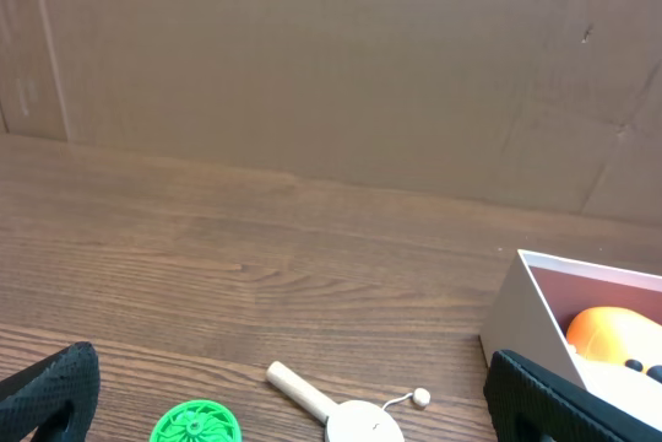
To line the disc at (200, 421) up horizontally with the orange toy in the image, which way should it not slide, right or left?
left
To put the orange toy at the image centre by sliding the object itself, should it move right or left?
left
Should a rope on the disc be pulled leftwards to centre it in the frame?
no
